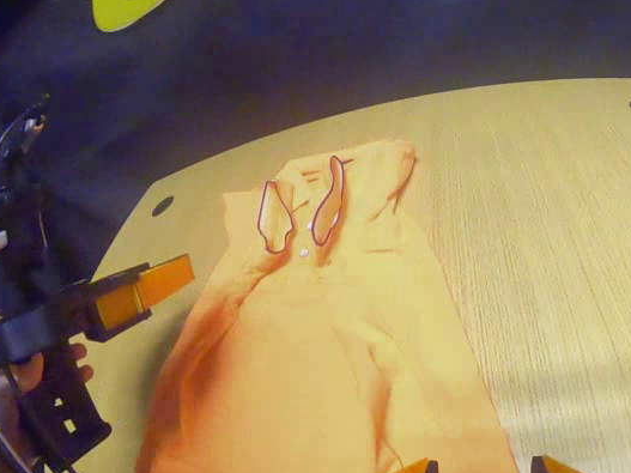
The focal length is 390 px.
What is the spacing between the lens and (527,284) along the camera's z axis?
10.15 inches

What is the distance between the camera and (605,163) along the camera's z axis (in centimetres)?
33.2

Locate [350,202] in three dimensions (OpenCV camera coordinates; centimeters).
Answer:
(3.7, -4.2, 42.7)

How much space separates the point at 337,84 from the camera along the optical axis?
0.66 m

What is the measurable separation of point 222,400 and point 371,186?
293 millimetres

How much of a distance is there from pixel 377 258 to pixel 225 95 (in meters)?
0.56

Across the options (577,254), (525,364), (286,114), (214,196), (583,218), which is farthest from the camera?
(286,114)

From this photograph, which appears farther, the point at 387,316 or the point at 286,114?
the point at 286,114

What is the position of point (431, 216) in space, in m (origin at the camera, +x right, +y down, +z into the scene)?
(0.115, -0.024, 0.373)

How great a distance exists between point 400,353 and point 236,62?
0.65 meters

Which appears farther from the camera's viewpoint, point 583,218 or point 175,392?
point 175,392

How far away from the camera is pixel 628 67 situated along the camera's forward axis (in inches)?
17.83

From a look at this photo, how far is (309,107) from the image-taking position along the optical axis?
702mm

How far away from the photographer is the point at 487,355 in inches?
9.03

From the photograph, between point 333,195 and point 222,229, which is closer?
point 333,195

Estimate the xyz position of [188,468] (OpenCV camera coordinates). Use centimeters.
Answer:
(-13.6, 20.6, 26.9)

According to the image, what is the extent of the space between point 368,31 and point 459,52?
15.7cm

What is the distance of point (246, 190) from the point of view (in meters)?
0.61

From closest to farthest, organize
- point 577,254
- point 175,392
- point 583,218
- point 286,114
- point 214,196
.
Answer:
point 577,254
point 583,218
point 175,392
point 214,196
point 286,114

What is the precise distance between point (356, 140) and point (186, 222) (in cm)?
31.1

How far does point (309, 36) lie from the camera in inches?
23.37

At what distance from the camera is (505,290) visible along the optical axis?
0.26m

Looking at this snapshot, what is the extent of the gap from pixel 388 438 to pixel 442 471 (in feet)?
0.14
